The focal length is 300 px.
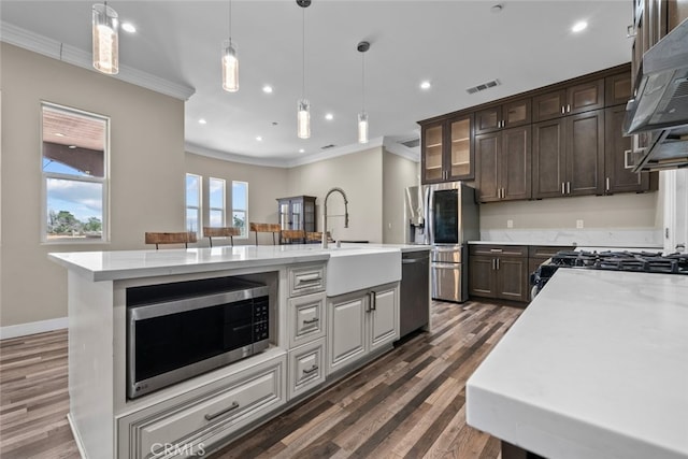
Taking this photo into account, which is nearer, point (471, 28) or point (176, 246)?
point (471, 28)

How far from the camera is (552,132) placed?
4023 mm

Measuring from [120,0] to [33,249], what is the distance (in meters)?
2.58

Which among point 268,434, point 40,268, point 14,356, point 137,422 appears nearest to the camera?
point 137,422

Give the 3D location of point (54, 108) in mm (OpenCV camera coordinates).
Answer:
(-3160, -1325, 3299)

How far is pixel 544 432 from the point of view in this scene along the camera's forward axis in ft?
0.89

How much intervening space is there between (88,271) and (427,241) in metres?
4.24

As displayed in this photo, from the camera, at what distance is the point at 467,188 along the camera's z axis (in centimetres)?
446

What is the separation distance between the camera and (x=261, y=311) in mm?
1605

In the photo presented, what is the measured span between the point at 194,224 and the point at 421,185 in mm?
5373

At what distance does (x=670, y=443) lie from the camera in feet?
0.72

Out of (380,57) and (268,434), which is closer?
(268,434)

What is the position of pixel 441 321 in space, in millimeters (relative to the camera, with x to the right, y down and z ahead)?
(1127, 1071, 3504)

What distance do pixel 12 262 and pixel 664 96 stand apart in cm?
475

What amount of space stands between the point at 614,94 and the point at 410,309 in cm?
360

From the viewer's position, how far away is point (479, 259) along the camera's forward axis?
4395 millimetres

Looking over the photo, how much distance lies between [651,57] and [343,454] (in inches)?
69.7

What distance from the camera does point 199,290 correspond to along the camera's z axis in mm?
1494

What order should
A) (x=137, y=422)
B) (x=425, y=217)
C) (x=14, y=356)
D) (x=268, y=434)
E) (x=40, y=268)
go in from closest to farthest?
(x=137, y=422) → (x=268, y=434) → (x=14, y=356) → (x=40, y=268) → (x=425, y=217)

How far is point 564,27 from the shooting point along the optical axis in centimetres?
295

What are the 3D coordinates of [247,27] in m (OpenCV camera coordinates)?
(-0.95, -2.01, 3.00)

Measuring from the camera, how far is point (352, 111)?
16.7 ft
